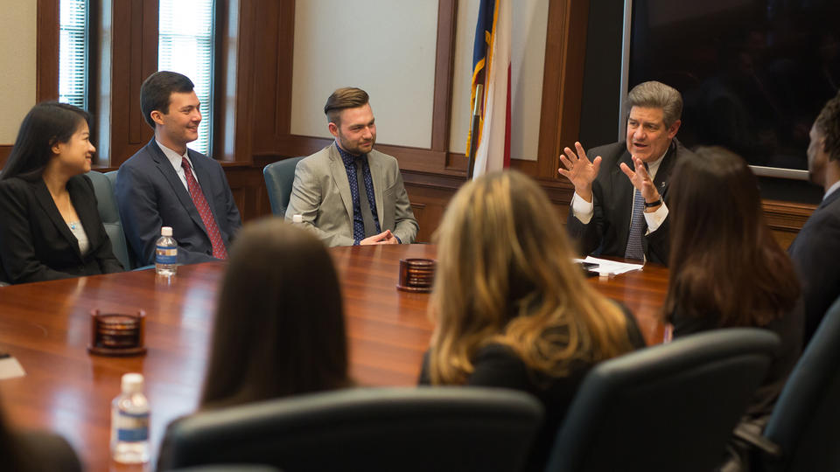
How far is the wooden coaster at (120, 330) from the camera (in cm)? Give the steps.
Endpoints: (90, 333), (145, 333)
True size ≈ 12.9 cm
Size in pixels = 145 - 90 = 55 px
Focal length ≈ 920 px
Depth = focal length · true size / size in pixels = 920 · 12.9 / 55 = 215.8 cm
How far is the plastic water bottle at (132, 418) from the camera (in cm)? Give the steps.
Endpoints: (131, 373), (130, 465)
True size ≈ 15.8 cm
Size in pixels = √((131 - 130)² + (465 - 373)²) = 92 px
Depth = focal length · true size / size in pixels = 920 · 15.8 / 92 = 158.0 cm
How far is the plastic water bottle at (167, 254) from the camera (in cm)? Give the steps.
Endpoints: (167, 226), (165, 276)
True size ≈ 16.8 cm
Size in pixels = √((167 - 165)² + (276 - 226)²) = 50 px
Depth = focal length · true size / size in pixels = 920 · 16.8 / 50 = 309.1 cm
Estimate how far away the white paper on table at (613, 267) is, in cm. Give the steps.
Endpoints: (575, 259), (642, 270)
True size ≈ 26.3 cm
Size in pixels = √((642 - 575)² + (270 - 259)²) = 68 px
Depth = focal length · true size / size in pixels = 920 · 26.3 / 68 = 355.8 cm
